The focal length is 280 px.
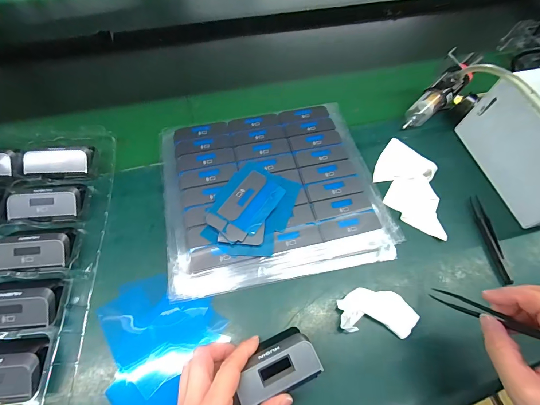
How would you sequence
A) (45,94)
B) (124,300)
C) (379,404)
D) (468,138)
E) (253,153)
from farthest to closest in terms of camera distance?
(45,94) → (468,138) → (253,153) → (124,300) → (379,404)

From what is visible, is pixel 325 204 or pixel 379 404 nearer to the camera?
pixel 379 404

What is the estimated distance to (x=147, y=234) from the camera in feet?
1.11

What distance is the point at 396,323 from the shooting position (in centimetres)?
29.6

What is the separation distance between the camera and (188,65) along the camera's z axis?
58.7 cm

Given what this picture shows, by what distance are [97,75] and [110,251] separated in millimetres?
455

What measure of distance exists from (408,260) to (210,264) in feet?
0.76

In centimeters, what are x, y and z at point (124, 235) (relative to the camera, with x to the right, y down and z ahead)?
(-17.5, 4.0, 33.8)

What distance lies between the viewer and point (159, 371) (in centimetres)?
27.2

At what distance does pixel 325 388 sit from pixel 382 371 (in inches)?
2.32

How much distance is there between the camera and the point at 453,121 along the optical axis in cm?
43.0

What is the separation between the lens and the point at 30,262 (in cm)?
29.7

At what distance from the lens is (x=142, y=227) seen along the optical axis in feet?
1.13

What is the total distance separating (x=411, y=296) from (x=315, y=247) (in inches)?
4.79

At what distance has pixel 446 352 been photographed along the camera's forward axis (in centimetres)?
29.2

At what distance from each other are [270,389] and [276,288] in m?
0.10

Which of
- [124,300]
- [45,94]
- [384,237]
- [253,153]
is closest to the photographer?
[124,300]

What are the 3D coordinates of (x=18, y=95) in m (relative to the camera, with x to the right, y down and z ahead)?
(-0.524, -0.224, 0.585)

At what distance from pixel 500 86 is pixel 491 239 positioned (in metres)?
0.19

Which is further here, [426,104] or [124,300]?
[426,104]

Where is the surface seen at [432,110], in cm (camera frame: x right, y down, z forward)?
(24.2, -13.6, 41.8)

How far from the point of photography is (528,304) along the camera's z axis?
0.20 m

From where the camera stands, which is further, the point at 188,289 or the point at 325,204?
the point at 325,204
